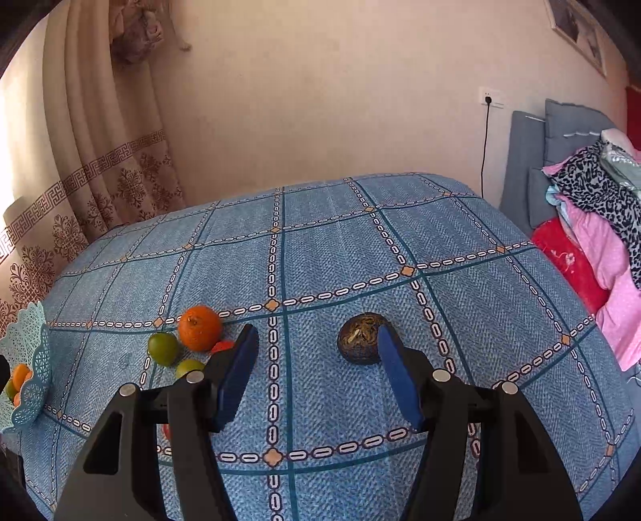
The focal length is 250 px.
the surface at x=127, y=287 depth (from camera)	25.3 cm
more distant: the surface at x=464, y=226 or the surface at x=350, y=434	the surface at x=464, y=226
the surface at x=260, y=148 ↔ the surface at x=127, y=287 distance	84.8 cm
farther item, the surface at x=264, y=239 vs the surface at x=283, y=328	the surface at x=264, y=239
farthest of the surface at x=260, y=148 and the surface at x=194, y=337	the surface at x=260, y=148
Euclidean the surface at x=464, y=226–the surface at x=264, y=239	24.9 cm
the surface at x=350, y=434 ↔ the surface at x=283, y=328 distance	10.2 cm
